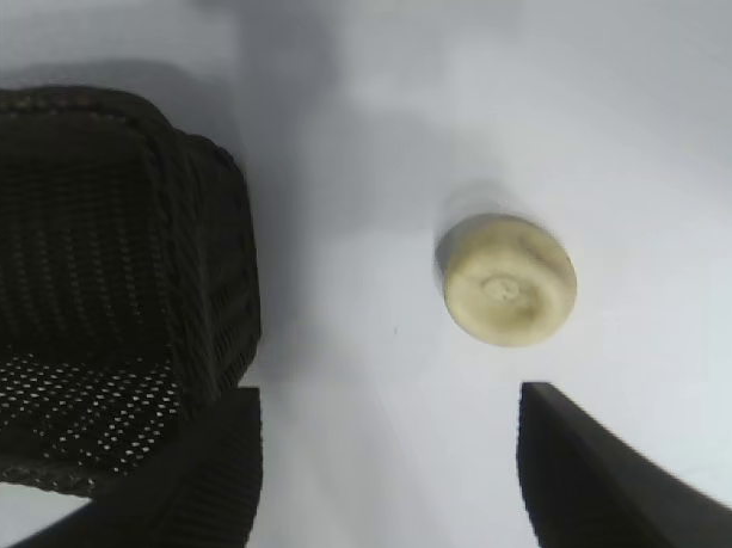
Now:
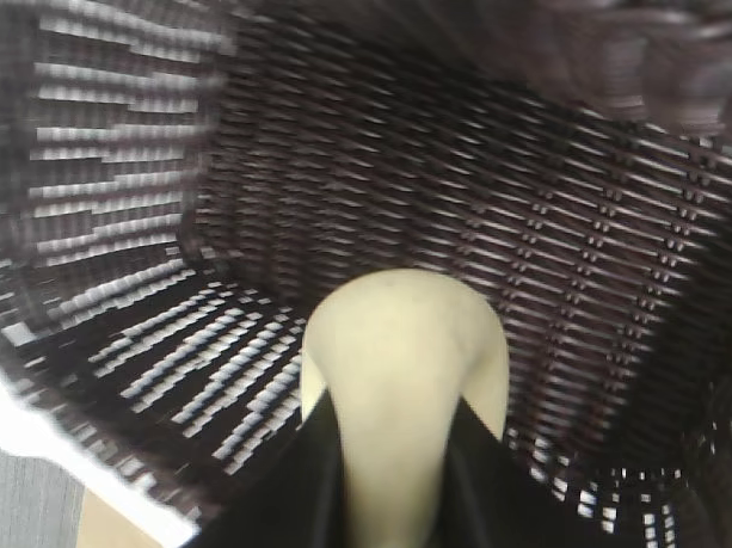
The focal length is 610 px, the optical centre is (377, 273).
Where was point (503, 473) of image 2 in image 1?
on the gripper
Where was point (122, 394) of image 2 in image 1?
out of view
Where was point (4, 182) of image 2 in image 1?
out of view
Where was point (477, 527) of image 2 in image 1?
on the gripper
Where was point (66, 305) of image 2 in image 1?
out of view
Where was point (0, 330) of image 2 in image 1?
out of view
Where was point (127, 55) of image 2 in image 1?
out of view
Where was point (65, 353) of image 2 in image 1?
out of view
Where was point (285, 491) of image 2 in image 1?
on the gripper
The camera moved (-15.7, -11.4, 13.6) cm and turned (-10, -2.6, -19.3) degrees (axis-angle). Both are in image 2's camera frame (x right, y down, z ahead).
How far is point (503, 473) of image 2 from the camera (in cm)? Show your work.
Match in image 1: it moves with the camera, so can't triangulate
Depth by eye ≈ 8.4 cm
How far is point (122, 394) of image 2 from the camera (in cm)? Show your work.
Match in image 1: out of view, so can't triangulate
Depth by eye ≈ 22.4 cm
